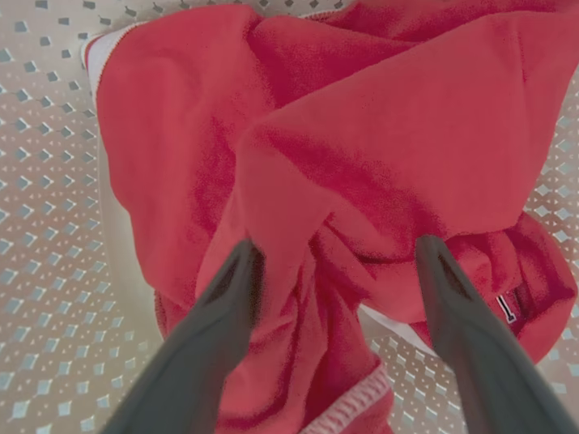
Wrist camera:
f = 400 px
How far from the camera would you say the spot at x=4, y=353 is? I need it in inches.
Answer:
7 in, roughly.
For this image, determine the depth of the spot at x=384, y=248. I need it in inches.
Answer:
It's roughly 5 in from the lens.
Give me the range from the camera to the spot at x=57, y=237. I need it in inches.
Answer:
It's 9 in away.
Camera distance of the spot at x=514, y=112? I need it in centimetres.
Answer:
That's 12 cm.
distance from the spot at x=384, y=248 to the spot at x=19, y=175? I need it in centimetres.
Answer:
About 18 cm, straight-line.
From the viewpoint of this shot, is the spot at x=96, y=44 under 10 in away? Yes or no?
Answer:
Yes.
